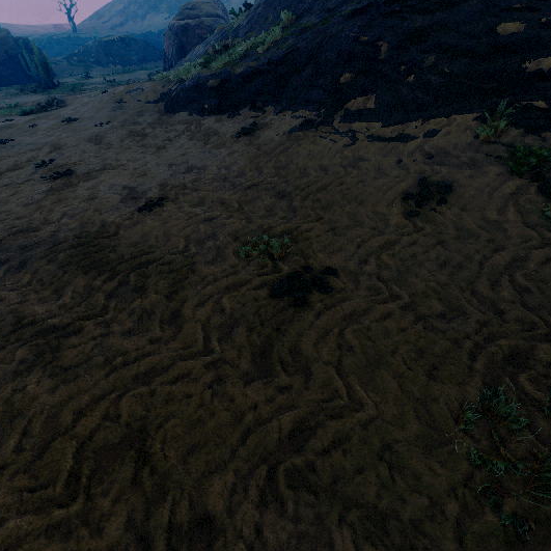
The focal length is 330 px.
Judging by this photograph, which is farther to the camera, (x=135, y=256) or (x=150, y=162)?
(x=150, y=162)

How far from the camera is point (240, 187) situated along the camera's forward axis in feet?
21.0

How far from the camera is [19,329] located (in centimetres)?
354

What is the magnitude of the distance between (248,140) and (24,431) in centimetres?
741

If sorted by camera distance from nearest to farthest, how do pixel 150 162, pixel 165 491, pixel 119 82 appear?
pixel 165 491
pixel 150 162
pixel 119 82

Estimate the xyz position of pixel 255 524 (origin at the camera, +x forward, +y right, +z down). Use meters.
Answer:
(1.84, -0.11, 1.44)

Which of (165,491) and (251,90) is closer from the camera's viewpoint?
(165,491)

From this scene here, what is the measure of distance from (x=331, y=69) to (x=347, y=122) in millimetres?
2257

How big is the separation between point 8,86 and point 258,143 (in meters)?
39.2

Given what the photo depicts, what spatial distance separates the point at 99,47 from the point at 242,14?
37855 millimetres

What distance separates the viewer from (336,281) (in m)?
3.72

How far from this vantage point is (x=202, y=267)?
4.23m

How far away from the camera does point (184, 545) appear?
1.76 m

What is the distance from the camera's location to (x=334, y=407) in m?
2.44

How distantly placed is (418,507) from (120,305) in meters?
3.36

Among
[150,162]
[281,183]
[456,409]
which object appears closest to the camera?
[456,409]

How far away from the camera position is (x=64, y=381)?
2872 mm

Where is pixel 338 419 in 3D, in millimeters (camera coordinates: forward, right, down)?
(2337, 461, 1051)

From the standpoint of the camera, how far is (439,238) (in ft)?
13.6

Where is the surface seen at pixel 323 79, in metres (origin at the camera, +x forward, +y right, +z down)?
(8.42, 1.18, -4.78)

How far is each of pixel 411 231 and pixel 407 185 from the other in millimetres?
1171

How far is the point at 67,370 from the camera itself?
2972 mm
